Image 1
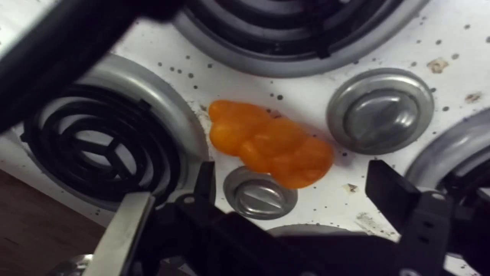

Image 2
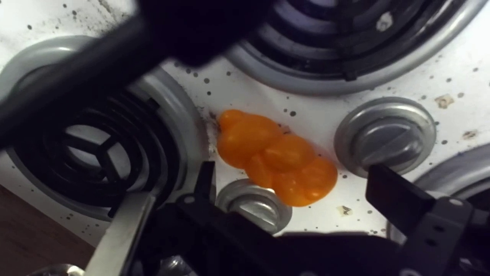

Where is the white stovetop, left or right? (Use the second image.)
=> right
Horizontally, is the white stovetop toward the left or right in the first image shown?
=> right
